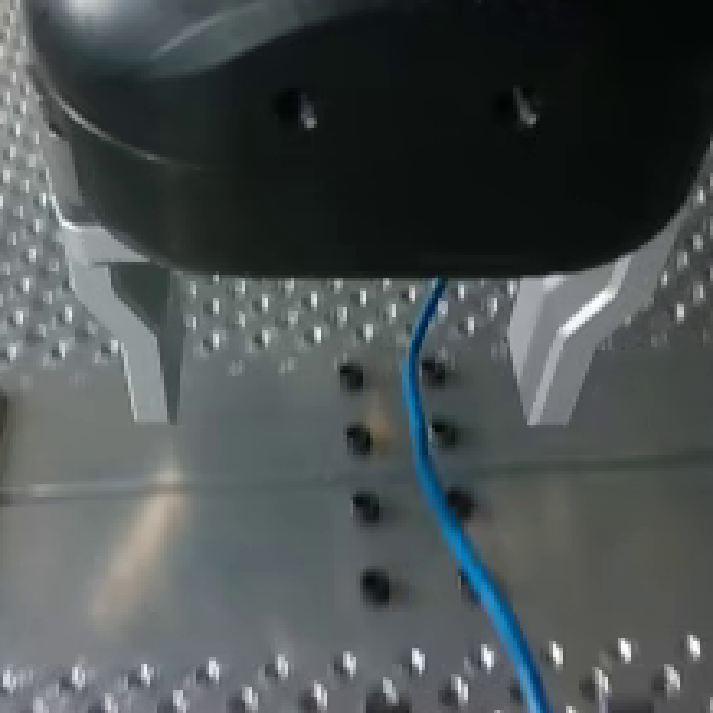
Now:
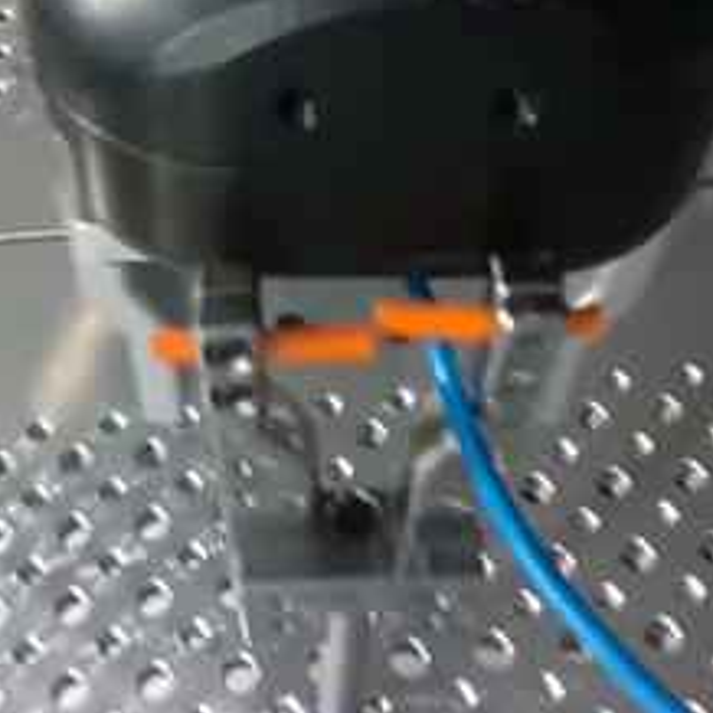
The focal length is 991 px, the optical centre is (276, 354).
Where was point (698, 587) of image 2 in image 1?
out of view
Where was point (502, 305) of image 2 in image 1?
moved
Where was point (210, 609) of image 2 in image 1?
out of view
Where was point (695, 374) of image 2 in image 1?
out of view
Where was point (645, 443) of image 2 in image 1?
out of view
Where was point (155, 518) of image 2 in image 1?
out of view
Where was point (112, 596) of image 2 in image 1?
out of view
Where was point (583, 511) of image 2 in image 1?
out of view
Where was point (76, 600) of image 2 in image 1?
out of view
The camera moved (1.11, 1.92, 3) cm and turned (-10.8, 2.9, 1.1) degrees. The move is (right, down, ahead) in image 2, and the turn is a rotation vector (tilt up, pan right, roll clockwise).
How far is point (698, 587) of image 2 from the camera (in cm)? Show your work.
In image 1: out of view, so can't triangulate
Depth ≈ 24.4 cm
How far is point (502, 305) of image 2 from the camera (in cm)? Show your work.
In image 1: it moved, so can't triangulate
Depth ≈ 8.6 cm
